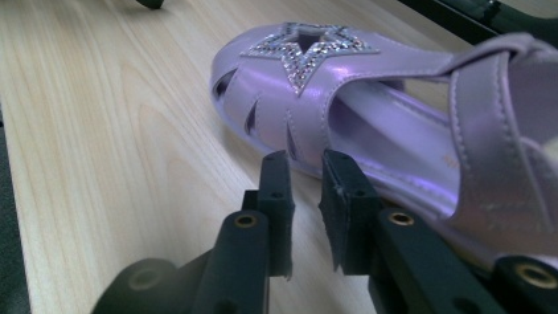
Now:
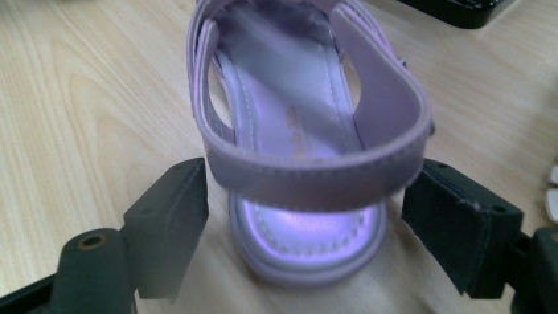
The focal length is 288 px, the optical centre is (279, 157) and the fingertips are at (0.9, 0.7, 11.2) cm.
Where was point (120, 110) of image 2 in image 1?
[189, 152]
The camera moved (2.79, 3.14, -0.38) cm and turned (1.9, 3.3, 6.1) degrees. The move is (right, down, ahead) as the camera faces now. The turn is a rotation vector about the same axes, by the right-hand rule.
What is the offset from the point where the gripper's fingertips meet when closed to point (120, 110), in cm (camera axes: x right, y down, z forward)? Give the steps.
Match in image 1: (189, 152)
Lens distortion: small
Without the rotation = (189, 152) rotated by (-1.9, -3.3, -6.1) degrees = (171, 172)
Parallax in y = 172 - 110 = 62 px
Pixels from centre = 172 - 157 = 15 px
Depth = (focal length * move down - pixels from centre * move ahead) / parallax = (288 * 3.14 - 15 * (-0.38)) / 62 = (904.32 - (-5.7)) / 62 = 910.02 / 62 = 14.7 cm
Right of the camera = (x - centre x) * depth / focal length = (120 - 279) * 14.7 / 288 = -8.1 cm
Down from the camera = (y - centre y) * depth / focal length = (110 - 157) * 14.7 / 288 = -2.4 cm
Offset = (right, down, depth) - fingertips = (-8.1, -2.4, 14.7) - (0.9, 0.7, 11.2) = (-9.0, -3.1, 3.5) cm
If I closed now, would that point be between the fingertips? no
